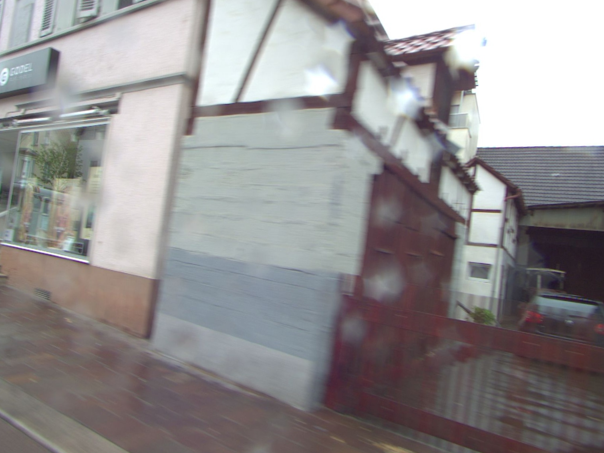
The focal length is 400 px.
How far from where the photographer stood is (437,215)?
727 centimetres

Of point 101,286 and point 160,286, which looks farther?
point 101,286

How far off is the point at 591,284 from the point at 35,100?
75.1ft

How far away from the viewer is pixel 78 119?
6643 millimetres

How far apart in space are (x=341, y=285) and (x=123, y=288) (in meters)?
3.21

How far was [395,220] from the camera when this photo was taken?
213 inches

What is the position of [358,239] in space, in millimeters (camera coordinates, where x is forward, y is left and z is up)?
(4320, -608, -135)

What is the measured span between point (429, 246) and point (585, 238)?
17256mm

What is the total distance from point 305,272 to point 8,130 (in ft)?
23.9

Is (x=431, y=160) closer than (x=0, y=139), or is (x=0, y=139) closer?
(x=431, y=160)

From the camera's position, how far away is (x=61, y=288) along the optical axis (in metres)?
6.10

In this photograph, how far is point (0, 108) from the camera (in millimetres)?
8009

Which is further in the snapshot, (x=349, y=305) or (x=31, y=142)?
(x=31, y=142)

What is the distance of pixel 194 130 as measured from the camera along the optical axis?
15.9ft

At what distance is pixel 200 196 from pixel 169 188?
95cm

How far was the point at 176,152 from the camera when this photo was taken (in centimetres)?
540

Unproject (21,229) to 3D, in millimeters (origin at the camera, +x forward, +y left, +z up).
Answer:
(7968, 5921, -65)

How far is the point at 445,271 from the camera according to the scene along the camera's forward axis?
8.27 meters

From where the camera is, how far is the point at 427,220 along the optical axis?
6.69 m

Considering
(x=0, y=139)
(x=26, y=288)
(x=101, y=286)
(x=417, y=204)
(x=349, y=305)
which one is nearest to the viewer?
(x=349, y=305)

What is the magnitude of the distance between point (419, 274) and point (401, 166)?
6.83 feet

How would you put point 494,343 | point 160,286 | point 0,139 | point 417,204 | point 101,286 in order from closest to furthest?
point 160,286 → point 101,286 → point 417,204 → point 0,139 → point 494,343

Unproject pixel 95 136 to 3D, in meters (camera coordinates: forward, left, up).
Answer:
(7.05, 3.78, 1.58)
